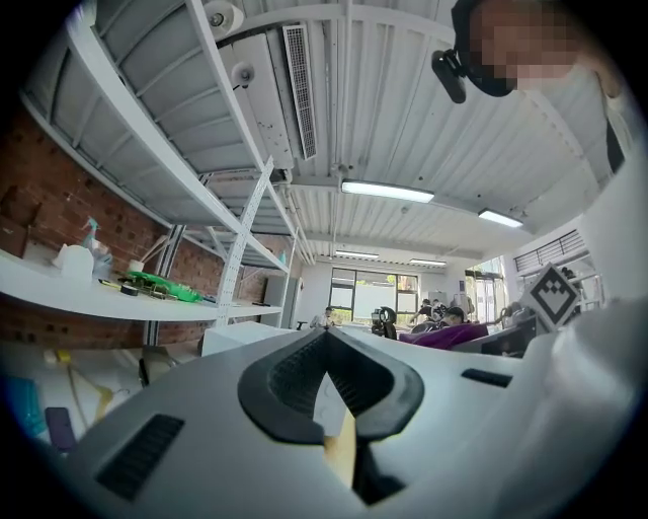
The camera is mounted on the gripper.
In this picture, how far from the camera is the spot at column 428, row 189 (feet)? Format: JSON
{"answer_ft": 6.5}
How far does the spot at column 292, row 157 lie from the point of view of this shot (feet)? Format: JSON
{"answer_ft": 5.0}
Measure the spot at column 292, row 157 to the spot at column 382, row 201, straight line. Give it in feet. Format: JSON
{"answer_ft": 5.6}
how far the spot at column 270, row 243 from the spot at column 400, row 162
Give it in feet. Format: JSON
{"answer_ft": 8.0}
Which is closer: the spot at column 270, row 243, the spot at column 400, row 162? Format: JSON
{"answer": "spot at column 400, row 162"}
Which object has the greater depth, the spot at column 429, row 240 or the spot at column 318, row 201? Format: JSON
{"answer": "spot at column 429, row 240"}
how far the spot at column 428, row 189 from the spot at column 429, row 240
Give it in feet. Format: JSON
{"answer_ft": 6.5}
